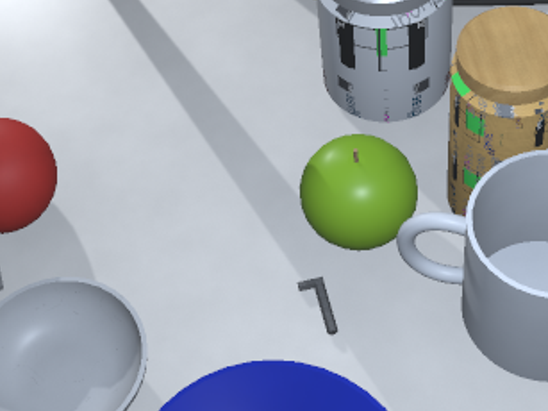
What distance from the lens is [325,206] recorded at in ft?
2.407

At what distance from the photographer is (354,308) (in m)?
0.754

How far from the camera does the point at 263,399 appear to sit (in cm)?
71.2

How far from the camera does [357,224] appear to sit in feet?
2.399

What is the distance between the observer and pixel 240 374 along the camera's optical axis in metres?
0.712

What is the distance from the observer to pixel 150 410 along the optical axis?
728 mm

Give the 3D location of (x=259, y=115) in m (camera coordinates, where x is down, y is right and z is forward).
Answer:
(-0.059, -0.009, 0.838)

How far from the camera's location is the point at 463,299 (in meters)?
0.731

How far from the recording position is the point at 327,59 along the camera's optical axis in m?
0.802
